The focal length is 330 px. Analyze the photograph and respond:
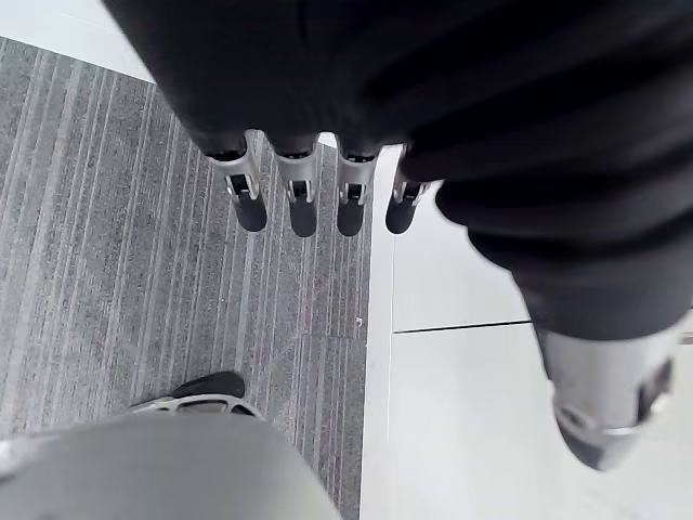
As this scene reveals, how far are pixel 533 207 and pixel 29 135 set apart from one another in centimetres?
68.2

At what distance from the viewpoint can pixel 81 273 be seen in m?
0.48

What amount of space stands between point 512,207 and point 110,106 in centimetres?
67.8

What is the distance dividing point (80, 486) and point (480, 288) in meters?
0.43

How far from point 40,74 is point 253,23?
68.5 centimetres

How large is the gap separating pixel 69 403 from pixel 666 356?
634mm

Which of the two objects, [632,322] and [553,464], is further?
[553,464]

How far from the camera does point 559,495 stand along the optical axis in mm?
321

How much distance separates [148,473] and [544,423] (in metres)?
0.36

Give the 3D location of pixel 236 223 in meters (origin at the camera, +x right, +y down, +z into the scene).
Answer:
(-0.217, -0.082, 0.599)

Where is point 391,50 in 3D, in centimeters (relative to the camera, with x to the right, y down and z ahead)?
(0.6, -3.6, 5.4)

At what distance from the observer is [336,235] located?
69.0cm

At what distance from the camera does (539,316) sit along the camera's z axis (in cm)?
8.9

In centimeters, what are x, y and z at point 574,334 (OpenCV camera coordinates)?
(5.7, 1.7, 8.4)

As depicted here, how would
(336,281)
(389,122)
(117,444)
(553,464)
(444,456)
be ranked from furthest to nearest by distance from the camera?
1. (336,281)
2. (444,456)
3. (553,464)
4. (117,444)
5. (389,122)

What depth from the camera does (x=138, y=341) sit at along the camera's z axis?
19.84 inches

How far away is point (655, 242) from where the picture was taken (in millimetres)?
57

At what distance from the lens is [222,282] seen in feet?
1.88

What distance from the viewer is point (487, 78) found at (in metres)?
0.05

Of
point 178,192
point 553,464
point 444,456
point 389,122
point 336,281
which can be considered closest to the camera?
point 389,122

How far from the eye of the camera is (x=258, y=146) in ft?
2.09

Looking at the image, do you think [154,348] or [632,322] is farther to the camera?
[154,348]
